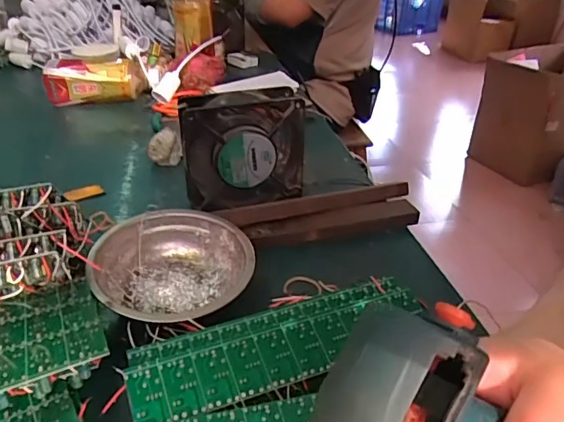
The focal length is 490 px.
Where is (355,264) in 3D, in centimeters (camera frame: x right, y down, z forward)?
(7.2, 5.2, 48.7)

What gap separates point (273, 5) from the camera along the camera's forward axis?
107.3 centimetres

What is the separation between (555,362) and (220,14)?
3.142 ft

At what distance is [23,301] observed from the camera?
0.322 metres

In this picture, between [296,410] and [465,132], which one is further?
[465,132]

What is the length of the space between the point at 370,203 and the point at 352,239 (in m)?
0.051

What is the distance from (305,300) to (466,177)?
6.418 feet

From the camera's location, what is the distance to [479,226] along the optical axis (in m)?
1.965

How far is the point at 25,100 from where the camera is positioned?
88.4cm

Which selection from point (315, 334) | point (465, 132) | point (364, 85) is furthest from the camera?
point (465, 132)

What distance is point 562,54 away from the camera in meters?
2.282

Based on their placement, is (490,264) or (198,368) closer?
(198,368)

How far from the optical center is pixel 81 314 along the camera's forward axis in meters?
0.293

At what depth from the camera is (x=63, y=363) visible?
0.246 metres

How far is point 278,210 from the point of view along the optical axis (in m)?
0.470

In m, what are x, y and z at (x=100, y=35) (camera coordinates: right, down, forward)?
(-0.383, -0.372, 1.005)

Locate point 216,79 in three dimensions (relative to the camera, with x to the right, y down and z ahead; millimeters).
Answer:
(-108, -219, 803)

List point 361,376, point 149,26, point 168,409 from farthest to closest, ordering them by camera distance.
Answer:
point 149,26 → point 168,409 → point 361,376

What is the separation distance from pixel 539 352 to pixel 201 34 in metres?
0.774

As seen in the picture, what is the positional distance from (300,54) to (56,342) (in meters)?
1.081

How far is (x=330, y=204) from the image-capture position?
19.52 inches

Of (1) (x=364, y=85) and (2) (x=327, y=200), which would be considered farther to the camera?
(1) (x=364, y=85)

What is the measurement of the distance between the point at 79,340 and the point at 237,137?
0.868 feet
